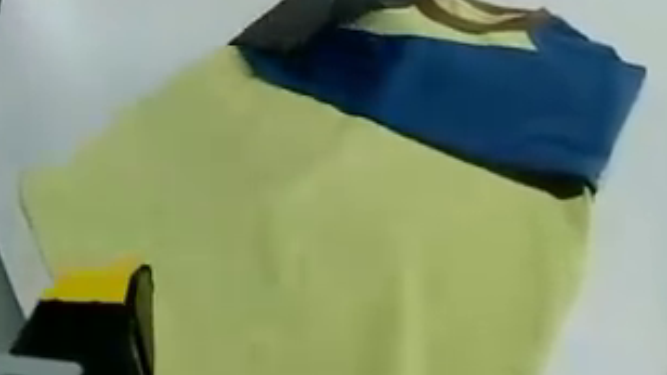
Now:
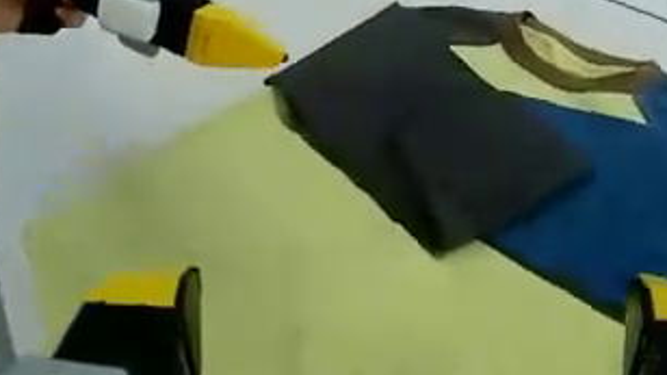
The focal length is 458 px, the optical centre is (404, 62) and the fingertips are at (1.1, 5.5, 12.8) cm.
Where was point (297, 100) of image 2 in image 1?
[252, 55]
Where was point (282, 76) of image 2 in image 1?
[240, 38]
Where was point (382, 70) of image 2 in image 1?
[319, 26]
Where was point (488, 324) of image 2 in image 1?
[421, 194]
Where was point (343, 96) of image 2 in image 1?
[289, 47]
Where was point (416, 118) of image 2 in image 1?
[349, 58]
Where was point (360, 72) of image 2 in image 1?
[302, 29]
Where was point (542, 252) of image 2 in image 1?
[460, 142]
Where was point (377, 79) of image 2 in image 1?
[316, 32]
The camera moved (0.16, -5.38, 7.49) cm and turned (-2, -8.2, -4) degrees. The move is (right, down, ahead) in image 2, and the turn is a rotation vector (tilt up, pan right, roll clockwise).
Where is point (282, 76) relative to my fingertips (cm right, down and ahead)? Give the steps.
Match in image 1: (240, 38)
Lens distortion: small
Without the rotation = (240, 38) rotated by (2, 8.2, 4) degrees = (313, 14)
Disparity in y = 14 - 76 = -62 px
Pixels from centre = 14 - 62 = -48 px
Depth = (focal length · move down - pixels from centre · move ahead) / disparity = (458 · (-5.38) - (-48) · 7.49) / (-62) = (-2464.04 - (-359.52)) / (-62) = -2104.52 / (-62) = 33.9 cm
Right of the camera ≈ -9.3 cm
Down from the camera ≈ 1.1 cm
From the fingertips = (right, down, depth) - fingertips = (-9.3, 1.1, 33.9) - (1.1, 5.5, 12.8) = (-10.4, -4.4, 21.1) cm
Is that point where the fingertips would close? no
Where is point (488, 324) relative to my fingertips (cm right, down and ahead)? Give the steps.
Match in image 1: (421, 194)
Lens distortion: too large to triangulate
Estimated depth ≈ 18.8 cm
Right of the camera ≈ 3.9 cm
Down from the camera ≈ 12.3 cm
From the fingertips = (right, down, depth) - fingertips = (3.9, 12.3, 18.8) - (1.1, 5.5, 12.8) = (2.8, 6.8, 6.0) cm
Is that point where the fingertips would close? no
